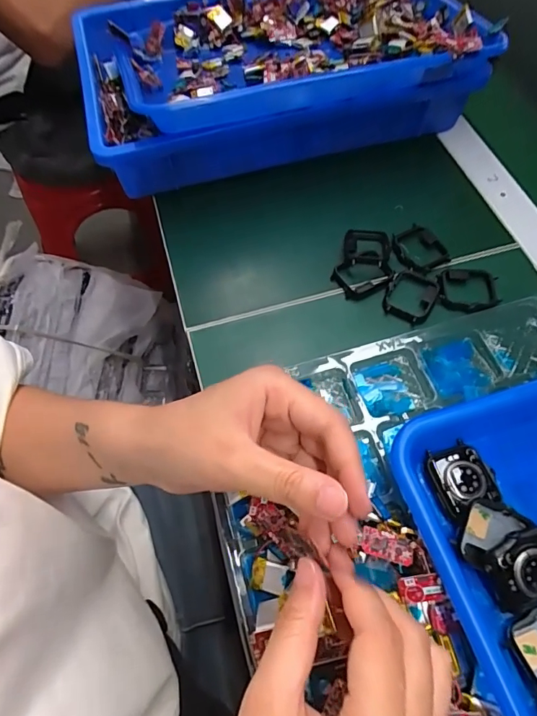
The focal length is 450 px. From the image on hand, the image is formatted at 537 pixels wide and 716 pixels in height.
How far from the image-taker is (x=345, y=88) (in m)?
0.363

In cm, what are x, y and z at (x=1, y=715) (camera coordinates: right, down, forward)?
(-11.7, 15.6, 19.8)

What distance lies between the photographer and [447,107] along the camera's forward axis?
0.430 m

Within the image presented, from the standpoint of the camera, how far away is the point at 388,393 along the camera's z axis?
0.325 m

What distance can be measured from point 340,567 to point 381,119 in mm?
387

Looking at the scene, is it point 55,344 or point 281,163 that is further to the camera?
point 55,344

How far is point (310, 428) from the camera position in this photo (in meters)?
0.212

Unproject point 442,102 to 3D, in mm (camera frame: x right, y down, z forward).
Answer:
(161, -236, 420)

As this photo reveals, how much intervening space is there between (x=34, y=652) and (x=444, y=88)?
1.654 feet

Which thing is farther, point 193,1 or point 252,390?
point 193,1

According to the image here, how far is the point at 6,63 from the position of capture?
0.759 m

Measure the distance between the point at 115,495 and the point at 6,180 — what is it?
184.3 cm

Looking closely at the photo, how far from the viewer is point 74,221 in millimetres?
1081

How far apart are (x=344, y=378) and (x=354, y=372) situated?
1.0cm

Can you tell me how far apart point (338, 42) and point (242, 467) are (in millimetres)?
450

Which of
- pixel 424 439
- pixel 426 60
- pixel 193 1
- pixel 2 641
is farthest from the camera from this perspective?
pixel 193 1

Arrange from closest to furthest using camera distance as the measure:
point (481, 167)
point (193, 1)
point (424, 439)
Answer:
point (424, 439) < point (481, 167) < point (193, 1)

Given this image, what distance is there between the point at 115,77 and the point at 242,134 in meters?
0.209

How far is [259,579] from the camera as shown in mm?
263

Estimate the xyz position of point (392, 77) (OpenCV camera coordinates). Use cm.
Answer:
(10.1, -22.9, 37.0)

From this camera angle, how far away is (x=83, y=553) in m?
0.291

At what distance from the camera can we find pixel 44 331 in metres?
0.743
